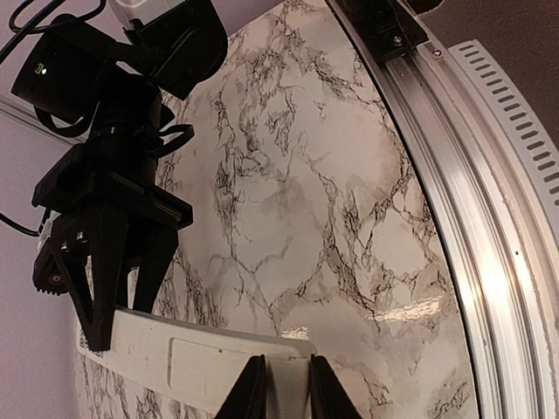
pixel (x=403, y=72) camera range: 0.269m
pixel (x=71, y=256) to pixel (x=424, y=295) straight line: 0.246m
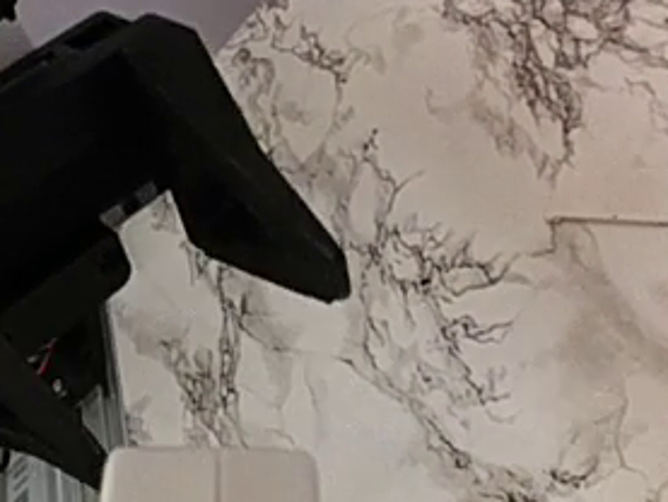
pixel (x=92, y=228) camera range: 0.226m
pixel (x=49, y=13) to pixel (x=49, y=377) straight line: 0.325m
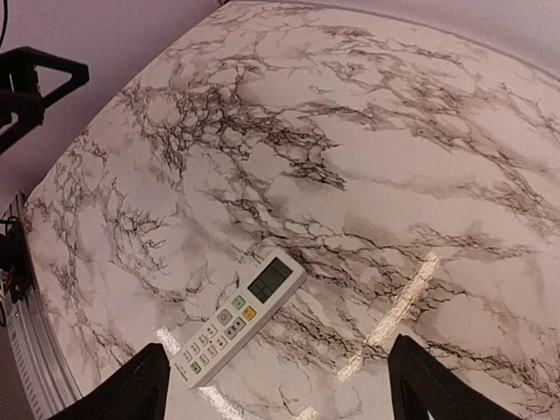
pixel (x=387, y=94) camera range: 0.331m
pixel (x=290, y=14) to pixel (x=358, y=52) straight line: 0.208m
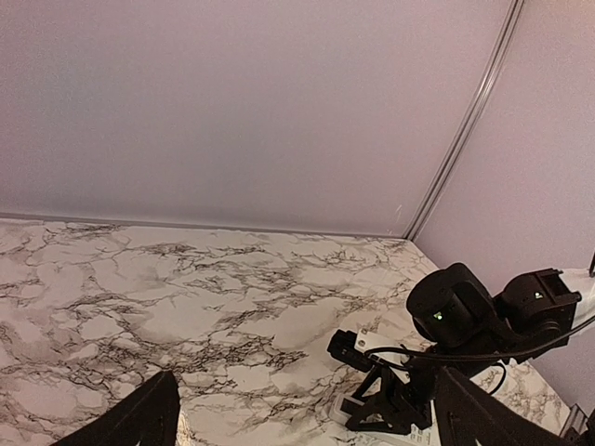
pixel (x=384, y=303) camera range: 0.616m
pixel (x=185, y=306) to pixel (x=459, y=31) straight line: 0.881m
